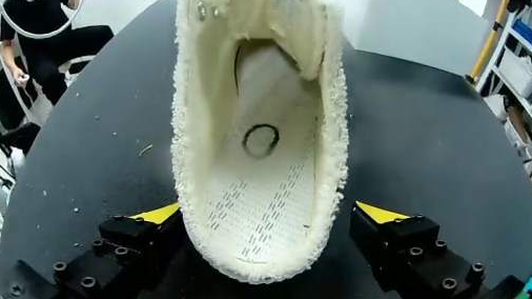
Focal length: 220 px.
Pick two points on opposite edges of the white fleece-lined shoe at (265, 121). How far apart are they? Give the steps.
Physical size ≈ 7.6 cm
Endpoints: (172, 121), (346, 121)
Apparent size = 346 - 172 = 174 px
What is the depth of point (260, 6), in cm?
13.7
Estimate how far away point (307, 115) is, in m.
0.17
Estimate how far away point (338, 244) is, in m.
0.11
